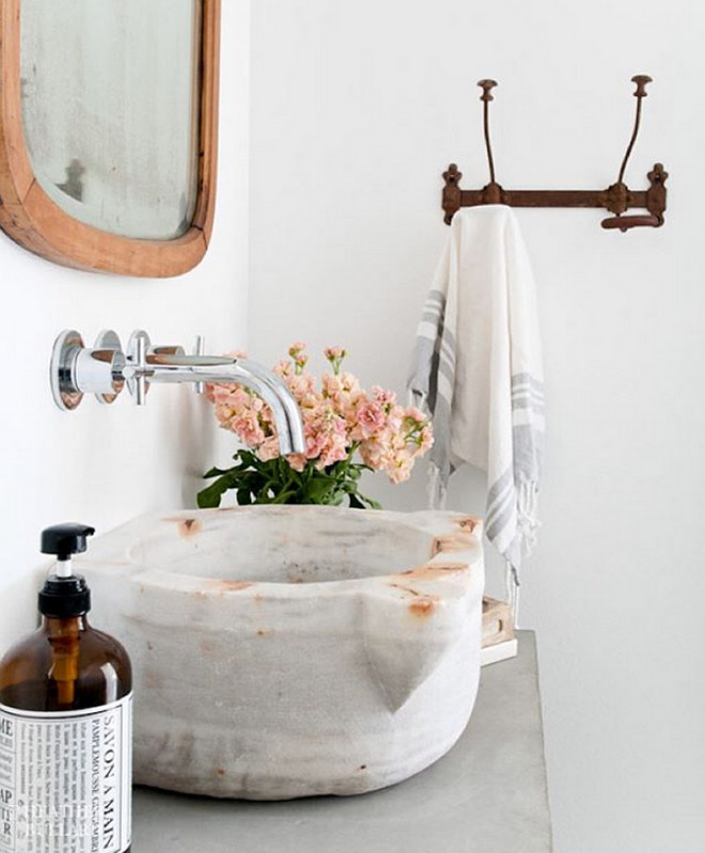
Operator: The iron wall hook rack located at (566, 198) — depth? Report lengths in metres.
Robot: It's about 2.417 metres away.
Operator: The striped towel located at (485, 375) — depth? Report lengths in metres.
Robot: It's about 2.357 metres away.
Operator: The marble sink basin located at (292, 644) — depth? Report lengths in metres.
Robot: It's about 1.499 metres away.
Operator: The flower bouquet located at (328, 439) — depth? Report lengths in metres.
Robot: It's about 1.955 metres away.
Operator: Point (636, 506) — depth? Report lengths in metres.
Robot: It's about 2.446 metres away.
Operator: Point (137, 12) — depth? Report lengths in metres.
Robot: It's about 1.828 metres away.
